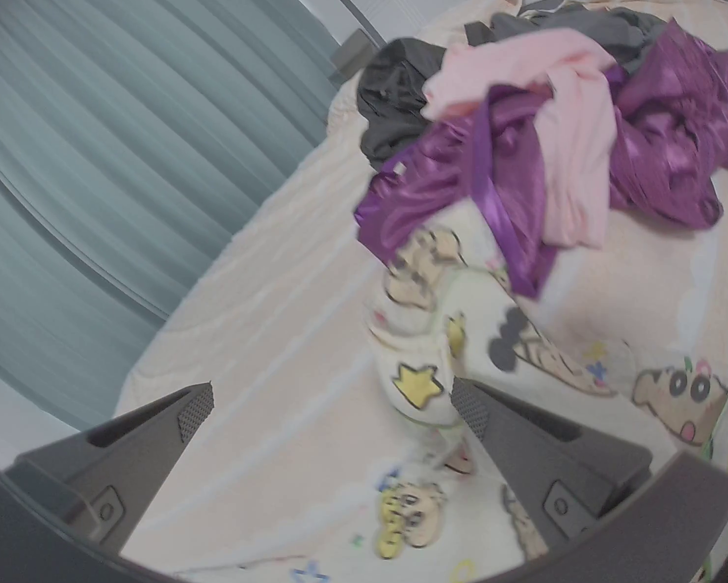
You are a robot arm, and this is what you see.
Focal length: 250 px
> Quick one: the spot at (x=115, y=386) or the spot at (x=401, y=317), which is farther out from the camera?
The spot at (x=115, y=386)
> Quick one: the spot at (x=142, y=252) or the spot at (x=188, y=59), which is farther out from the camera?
The spot at (x=142, y=252)
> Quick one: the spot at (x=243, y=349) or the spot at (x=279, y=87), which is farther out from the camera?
The spot at (x=279, y=87)
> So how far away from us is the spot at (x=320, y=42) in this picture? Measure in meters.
Roughly 0.954 meters
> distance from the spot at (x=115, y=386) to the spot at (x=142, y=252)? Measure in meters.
Roughly 0.998 meters
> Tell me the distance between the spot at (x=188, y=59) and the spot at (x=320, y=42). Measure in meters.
Roughly 0.696 meters
